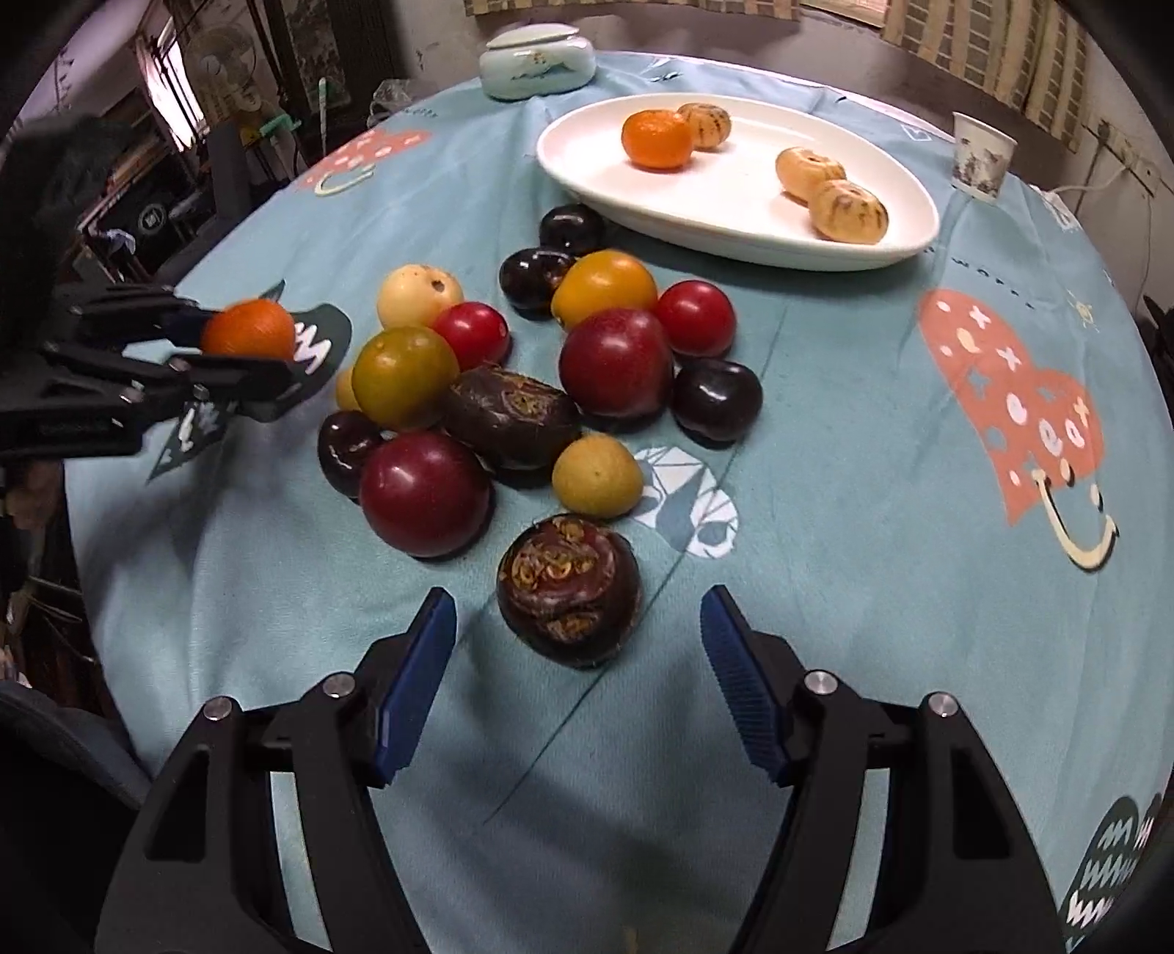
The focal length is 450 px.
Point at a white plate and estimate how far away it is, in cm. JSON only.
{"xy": [727, 207], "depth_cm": 21.4}
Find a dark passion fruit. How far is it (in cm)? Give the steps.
Pixel: (569, 577)
Opposite edges: (503, 556), (635, 622)
Span in pixels = sqrt((635 - 503)^2 + (622 - 556)^2) = 148 px
Actual span ≈ 4.0 cm
Depth = focal length * actual span / span in pixels = 450 * 4.0 / 148 = 12.2 cm
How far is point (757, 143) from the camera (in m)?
0.256
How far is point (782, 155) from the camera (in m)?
0.199
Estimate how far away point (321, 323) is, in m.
0.208
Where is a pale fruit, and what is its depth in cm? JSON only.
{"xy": [413, 296], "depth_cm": 16.8}
